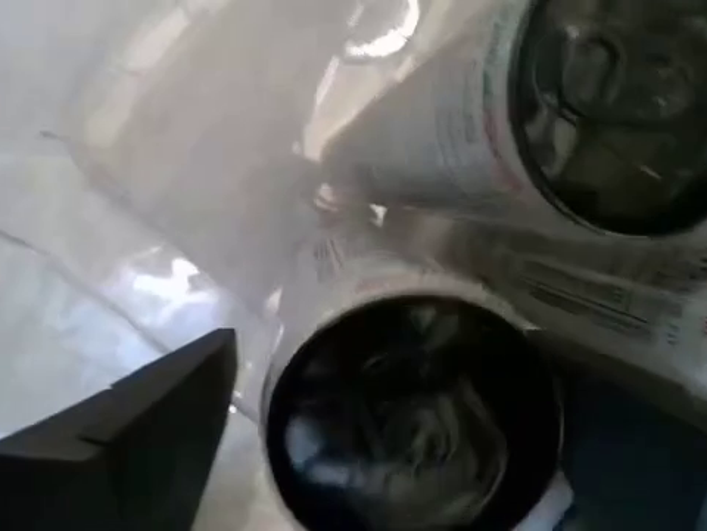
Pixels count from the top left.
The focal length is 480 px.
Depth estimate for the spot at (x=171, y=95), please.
0.212m
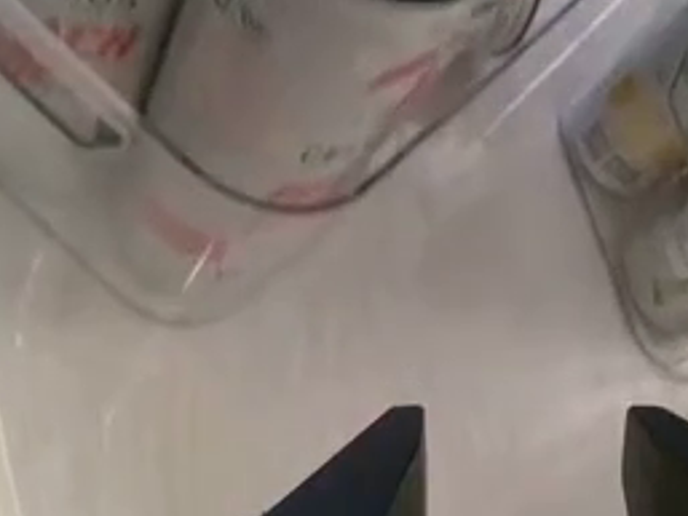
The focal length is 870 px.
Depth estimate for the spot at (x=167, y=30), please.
0.228m
